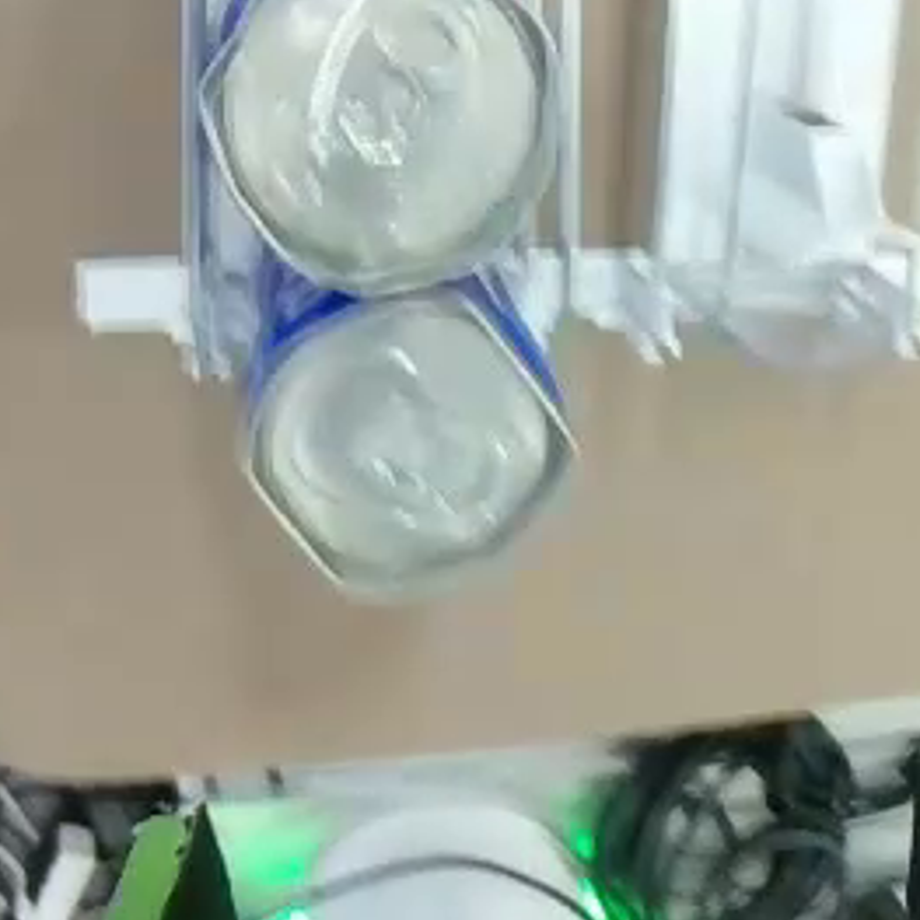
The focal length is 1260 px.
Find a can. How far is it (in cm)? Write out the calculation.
Location: (379, 96)
Edges: (218, 27), (543, 190)
Size in pixels = sqrt((543 - 218)**2 + (190 - 27)**2) = 364 px
Actual size ~ 5.4 cm
Depth = focal length * actual size / size in pixels = 1260 * 5.4 / 364 = 18.7 cm
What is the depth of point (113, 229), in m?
0.31
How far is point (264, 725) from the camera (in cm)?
38.7
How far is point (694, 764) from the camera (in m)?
0.58
